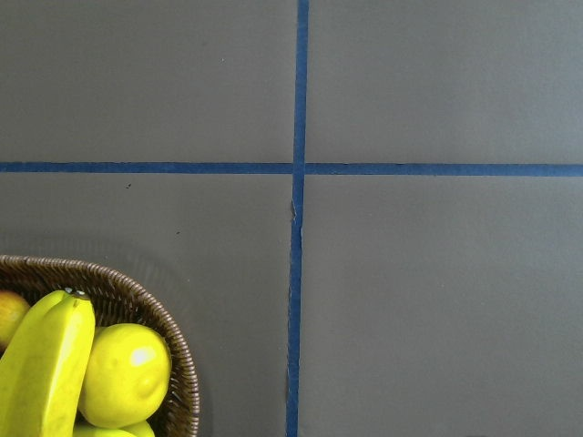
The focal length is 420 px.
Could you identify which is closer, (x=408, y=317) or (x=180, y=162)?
(x=408, y=317)

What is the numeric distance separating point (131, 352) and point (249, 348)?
101 millimetres

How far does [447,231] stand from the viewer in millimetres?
360

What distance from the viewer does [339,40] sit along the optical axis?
377 mm

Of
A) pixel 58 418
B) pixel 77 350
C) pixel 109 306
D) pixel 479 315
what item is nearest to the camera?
pixel 58 418

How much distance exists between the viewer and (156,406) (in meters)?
0.33

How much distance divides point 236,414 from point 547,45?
1.370ft

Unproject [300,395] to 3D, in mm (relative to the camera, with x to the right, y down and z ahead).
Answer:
(7, 156, 368)

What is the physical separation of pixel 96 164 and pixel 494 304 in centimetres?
37.8

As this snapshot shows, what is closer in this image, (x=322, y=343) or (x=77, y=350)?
(x=77, y=350)

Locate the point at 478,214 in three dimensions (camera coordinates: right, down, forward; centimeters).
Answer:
(15.8, -0.2, 35.8)

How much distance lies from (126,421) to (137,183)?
20.2 centimetres

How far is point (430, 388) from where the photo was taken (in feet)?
1.17

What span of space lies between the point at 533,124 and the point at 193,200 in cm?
30.3

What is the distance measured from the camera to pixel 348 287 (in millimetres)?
367

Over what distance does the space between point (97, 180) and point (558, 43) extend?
0.43 meters

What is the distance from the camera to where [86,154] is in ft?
1.31

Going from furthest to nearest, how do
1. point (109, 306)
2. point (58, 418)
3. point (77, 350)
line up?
1. point (109, 306)
2. point (77, 350)
3. point (58, 418)

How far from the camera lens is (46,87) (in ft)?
1.33

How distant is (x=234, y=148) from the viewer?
1.258 ft

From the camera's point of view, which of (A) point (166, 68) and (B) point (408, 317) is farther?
(A) point (166, 68)

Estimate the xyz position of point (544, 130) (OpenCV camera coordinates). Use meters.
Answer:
(0.212, -0.073, 0.355)

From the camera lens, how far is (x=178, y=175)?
0.39 m
